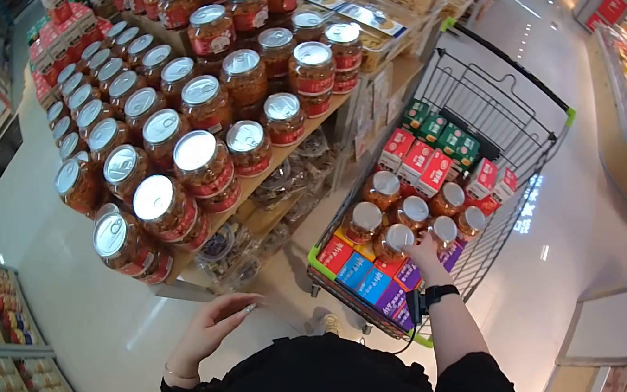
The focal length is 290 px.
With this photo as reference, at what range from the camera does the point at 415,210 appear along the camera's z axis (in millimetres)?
817

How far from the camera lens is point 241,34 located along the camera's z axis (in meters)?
0.640

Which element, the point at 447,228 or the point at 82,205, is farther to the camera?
the point at 447,228

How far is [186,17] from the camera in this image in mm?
532

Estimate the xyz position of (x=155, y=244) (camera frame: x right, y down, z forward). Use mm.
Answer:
(-312, 91, 491)

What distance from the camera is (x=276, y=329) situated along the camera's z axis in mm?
1261

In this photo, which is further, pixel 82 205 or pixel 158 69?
pixel 158 69

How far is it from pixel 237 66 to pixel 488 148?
851mm

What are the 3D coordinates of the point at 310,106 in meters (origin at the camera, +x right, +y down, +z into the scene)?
(-0.009, -0.222, 0.688)

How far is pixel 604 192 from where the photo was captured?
1766 millimetres

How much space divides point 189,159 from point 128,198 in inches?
6.31

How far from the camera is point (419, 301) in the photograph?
1.638 feet

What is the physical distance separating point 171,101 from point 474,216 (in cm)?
93.0

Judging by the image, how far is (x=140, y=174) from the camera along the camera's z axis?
472 millimetres

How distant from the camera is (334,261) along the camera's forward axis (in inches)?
31.72

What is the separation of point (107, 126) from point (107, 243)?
257 millimetres

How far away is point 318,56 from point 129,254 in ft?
1.874

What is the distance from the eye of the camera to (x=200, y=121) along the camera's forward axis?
0.559 m

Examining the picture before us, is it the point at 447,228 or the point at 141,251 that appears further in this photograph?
the point at 447,228

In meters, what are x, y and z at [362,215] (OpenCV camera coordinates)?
(0.136, 0.054, 0.785)

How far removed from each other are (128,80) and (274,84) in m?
0.389

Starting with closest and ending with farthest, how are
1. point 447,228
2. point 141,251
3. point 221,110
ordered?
point 141,251
point 221,110
point 447,228

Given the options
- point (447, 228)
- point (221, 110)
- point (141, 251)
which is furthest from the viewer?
point (447, 228)
